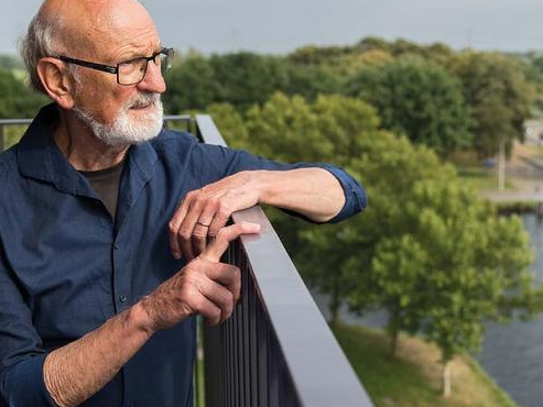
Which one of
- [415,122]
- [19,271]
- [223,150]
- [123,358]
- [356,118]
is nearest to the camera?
[123,358]

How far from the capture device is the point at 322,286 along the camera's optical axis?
3306 centimetres

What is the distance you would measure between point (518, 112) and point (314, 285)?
28.6 metres

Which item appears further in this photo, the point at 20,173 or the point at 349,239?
the point at 349,239

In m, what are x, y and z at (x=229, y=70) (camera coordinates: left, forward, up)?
(2.34, 56.41, 7.46)

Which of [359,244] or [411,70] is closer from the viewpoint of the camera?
[359,244]

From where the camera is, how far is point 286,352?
1.19 metres

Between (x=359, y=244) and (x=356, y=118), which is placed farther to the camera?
(x=356, y=118)

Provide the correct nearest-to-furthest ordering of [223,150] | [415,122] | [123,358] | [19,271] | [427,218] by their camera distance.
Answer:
[123,358] < [19,271] < [223,150] < [427,218] < [415,122]

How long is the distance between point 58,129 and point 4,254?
0.42m

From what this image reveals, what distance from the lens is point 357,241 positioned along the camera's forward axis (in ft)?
103

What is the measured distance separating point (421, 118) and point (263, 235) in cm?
5031

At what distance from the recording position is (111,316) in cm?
231

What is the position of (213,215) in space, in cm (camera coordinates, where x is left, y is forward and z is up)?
(12, 208, -2)

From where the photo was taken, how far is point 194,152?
260 centimetres

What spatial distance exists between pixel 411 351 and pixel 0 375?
107 ft

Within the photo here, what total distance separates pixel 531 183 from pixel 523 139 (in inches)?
163

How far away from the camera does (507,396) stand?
30.9 meters

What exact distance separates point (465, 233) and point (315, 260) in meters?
5.70

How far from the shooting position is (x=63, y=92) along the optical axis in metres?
2.46

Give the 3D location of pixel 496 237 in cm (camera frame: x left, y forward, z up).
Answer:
(-660, 2935, -99)

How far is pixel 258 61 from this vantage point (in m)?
57.0

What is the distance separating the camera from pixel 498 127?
187 feet
